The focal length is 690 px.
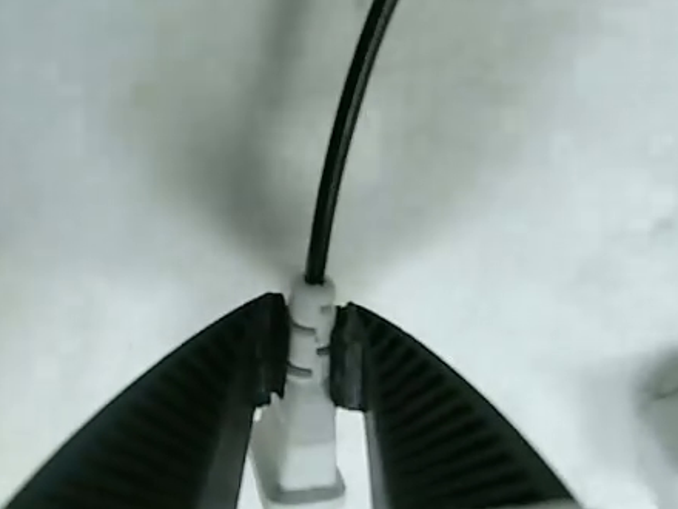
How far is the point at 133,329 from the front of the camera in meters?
0.135

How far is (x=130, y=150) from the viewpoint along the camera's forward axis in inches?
4.70

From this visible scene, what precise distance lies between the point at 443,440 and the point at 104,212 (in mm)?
71

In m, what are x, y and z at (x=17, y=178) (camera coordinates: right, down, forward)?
(-0.056, -0.013, 0.121)

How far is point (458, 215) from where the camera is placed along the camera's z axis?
12.7 cm

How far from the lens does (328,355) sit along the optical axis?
125 millimetres

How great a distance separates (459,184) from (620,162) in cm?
2.9

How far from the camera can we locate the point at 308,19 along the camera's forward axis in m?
0.110

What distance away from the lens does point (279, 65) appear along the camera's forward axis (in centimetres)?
11.4

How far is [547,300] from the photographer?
13.7cm

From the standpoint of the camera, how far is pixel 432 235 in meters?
0.129

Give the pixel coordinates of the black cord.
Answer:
[353,105]

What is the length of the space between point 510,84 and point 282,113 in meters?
0.039

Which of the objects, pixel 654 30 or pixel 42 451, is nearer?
pixel 654 30

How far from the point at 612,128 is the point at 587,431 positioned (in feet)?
0.224

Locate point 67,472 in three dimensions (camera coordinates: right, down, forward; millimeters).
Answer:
(-35, 28, 90)

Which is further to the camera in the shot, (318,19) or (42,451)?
(42,451)

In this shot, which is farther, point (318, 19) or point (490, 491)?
point (318, 19)
